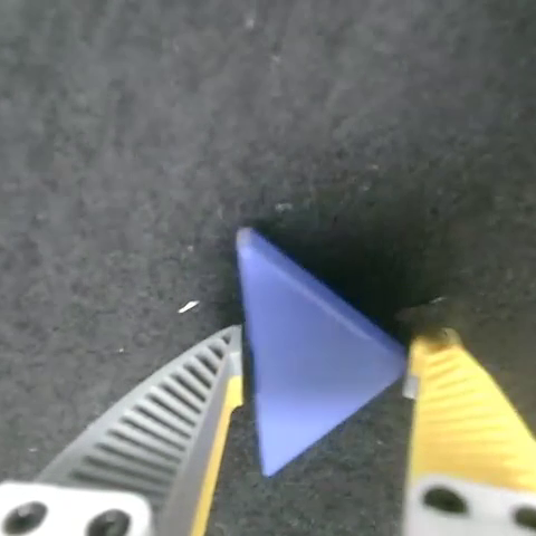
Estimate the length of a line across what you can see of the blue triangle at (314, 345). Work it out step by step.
Actual size ≈ 2.9 cm
Opposite edges: (252, 352), (388, 337)
Size in the image = sqrt((388 - 252)^2 + (352 - 337)^2) = 137 px
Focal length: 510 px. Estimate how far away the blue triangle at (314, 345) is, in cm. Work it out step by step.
Distance from the camera = focal length * actual size / size in the image = 510 * 2.9 / 137 = 10.8 cm
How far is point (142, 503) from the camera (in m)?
0.07
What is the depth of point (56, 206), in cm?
9.2
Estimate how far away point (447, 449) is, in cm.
8.7
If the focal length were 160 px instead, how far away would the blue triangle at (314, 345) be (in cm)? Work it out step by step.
Distance from the camera = focal length * actual size / size in the image = 160 * 2.9 / 137 = 3.4 cm
